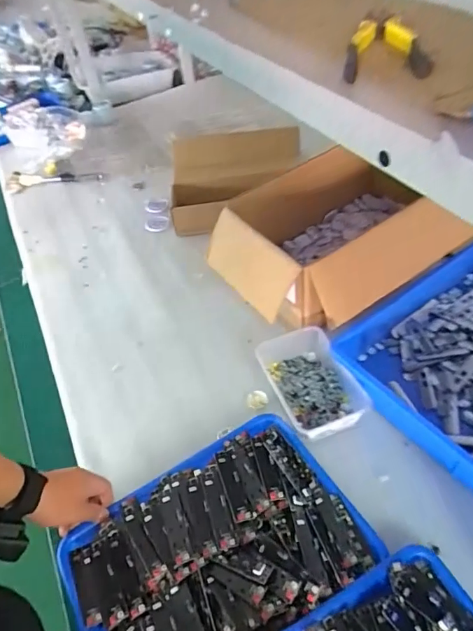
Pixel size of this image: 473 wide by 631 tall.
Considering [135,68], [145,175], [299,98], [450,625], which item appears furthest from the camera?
[135,68]

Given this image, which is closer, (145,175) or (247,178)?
(247,178)

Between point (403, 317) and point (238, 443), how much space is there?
36.2cm

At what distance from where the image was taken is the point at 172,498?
0.560m

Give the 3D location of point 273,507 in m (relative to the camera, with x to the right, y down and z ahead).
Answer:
(0.044, 0.232, 0.547)

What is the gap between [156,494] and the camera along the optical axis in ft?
1.880

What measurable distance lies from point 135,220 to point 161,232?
9.4 centimetres

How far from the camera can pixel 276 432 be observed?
629 millimetres

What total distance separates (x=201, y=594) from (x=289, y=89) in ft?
1.853

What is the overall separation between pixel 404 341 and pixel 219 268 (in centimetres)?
33.3

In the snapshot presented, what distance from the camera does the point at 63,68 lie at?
1.713 metres

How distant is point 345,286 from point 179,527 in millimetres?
405

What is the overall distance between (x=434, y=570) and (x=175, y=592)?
0.944ft

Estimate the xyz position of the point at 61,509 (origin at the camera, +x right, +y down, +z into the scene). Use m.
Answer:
(-0.200, 0.221, 0.517)

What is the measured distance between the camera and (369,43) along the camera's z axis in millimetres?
520

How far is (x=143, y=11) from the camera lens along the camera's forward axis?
0.867m

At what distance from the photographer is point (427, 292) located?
77.6cm

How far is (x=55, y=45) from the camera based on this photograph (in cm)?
180.6

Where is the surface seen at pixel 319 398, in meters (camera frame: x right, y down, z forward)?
(0.123, 0.123, 0.674)

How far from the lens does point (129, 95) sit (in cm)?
160.5

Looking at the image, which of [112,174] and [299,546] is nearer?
[299,546]

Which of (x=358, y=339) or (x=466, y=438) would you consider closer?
(x=466, y=438)

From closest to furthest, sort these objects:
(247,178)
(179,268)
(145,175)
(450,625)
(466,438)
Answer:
(450,625), (466,438), (179,268), (247,178), (145,175)
